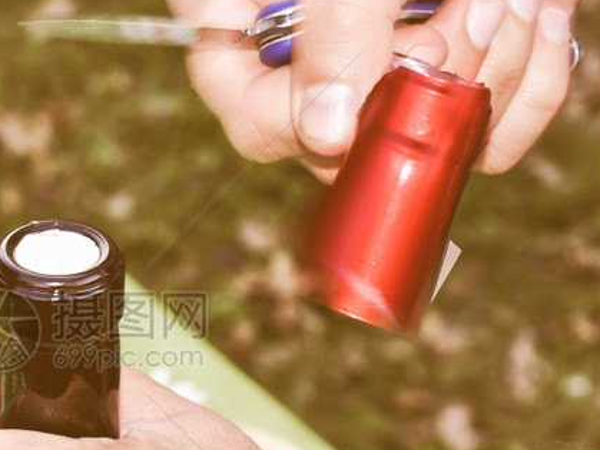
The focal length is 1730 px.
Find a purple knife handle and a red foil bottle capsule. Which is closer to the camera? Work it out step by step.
Purple knife handle: at (287, 32), depth ≈ 42.0 cm
Red foil bottle capsule: at (395, 197), depth ≈ 34.8 cm
Comparison: 34.8 < 42.0
Answer: red foil bottle capsule
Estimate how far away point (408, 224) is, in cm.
34.8
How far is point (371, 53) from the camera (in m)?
0.40
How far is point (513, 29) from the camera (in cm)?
42.0
